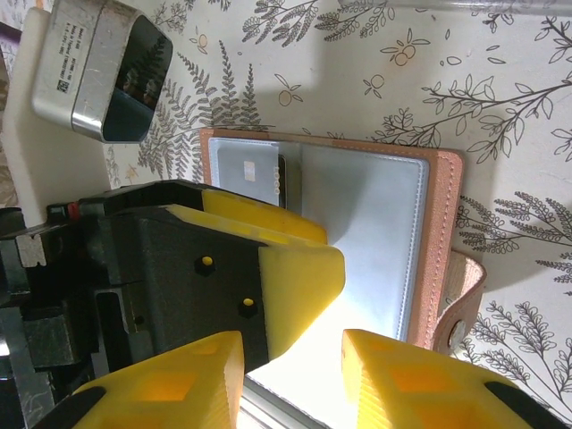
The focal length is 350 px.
Input: Point (x=537, y=332) or point (x=177, y=298): which one is nearer the camera?
Output: The nearer one is point (x=177, y=298).
Input: What is the depth value of point (x=451, y=130)? Give it in millimeters.
Output: Point (x=451, y=130) sits about 134 millimetres away.
Input: Is the distance from the camera to point (x=418, y=365) smaller than the distance from the camera to point (x=76, y=19)? Write 1 for yes and 0 for no.
Output: 1
